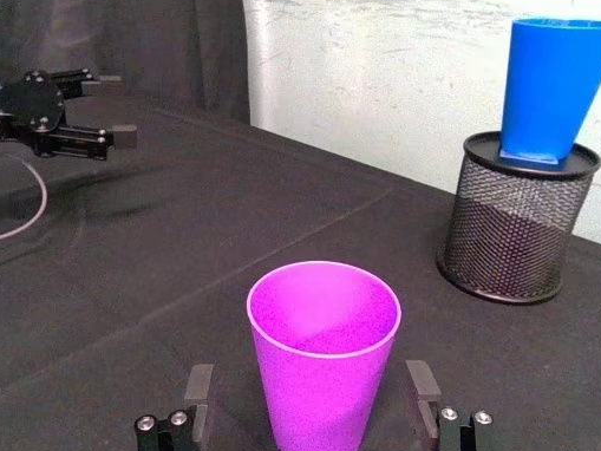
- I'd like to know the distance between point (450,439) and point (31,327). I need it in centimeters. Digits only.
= 27.0
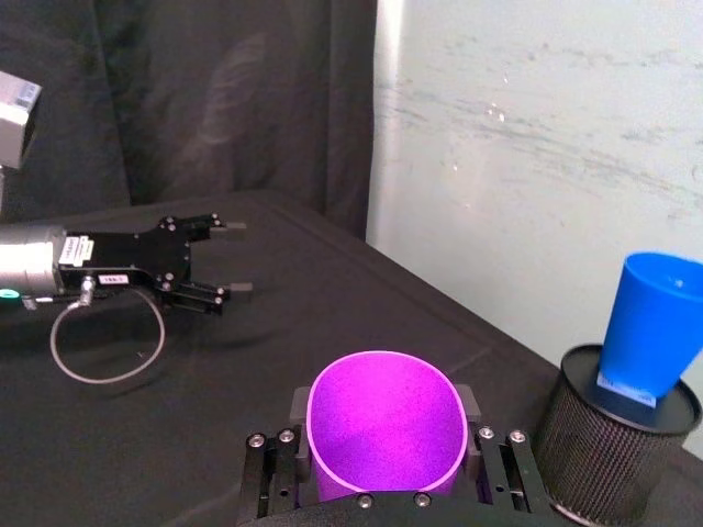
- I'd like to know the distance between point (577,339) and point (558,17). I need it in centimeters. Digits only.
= 50.0
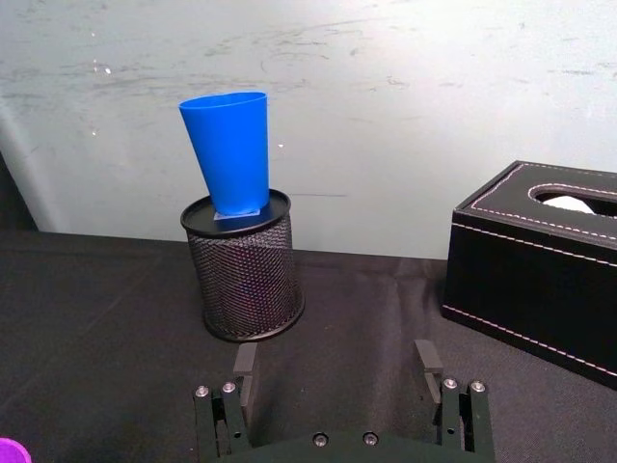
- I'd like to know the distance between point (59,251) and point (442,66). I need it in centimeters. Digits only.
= 55.6
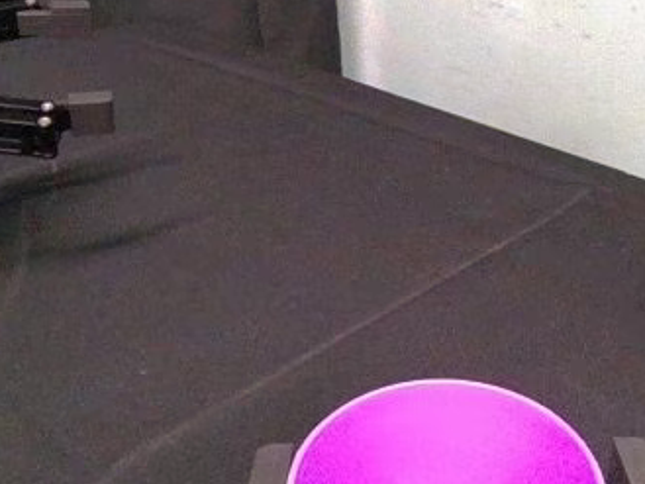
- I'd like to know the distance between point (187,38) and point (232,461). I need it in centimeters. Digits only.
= 58.9
